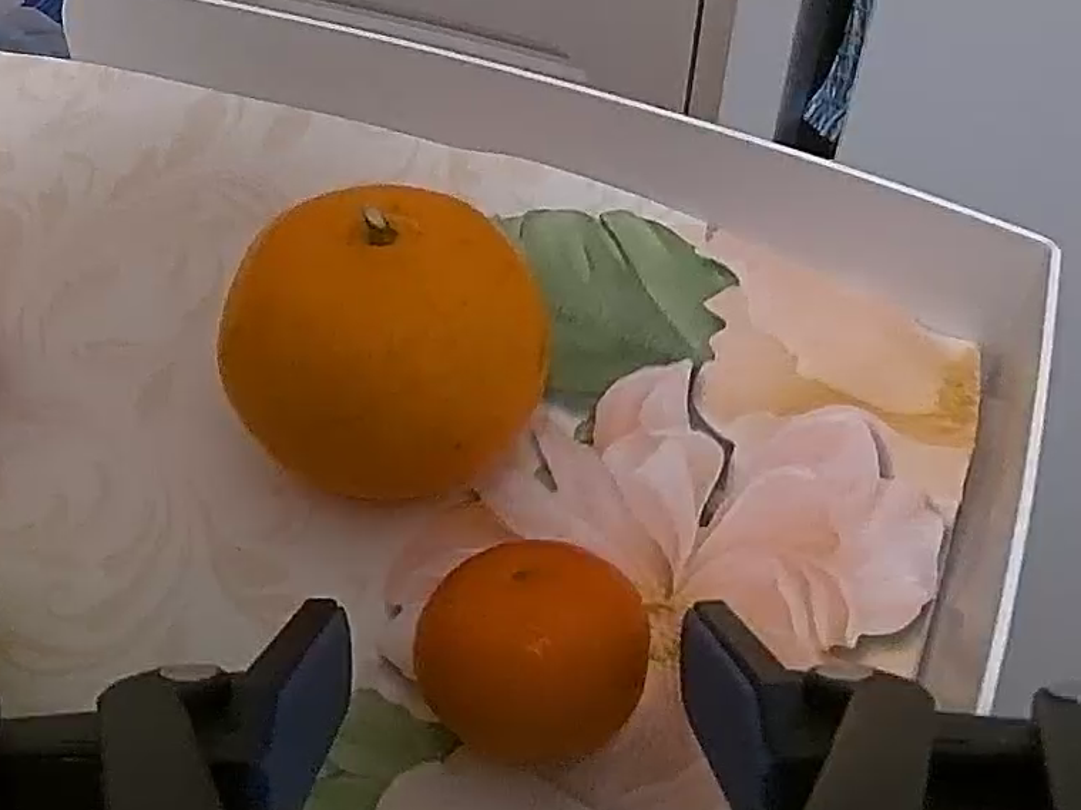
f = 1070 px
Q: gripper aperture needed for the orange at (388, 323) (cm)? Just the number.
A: 5.9
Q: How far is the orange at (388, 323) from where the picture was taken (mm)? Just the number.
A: 173
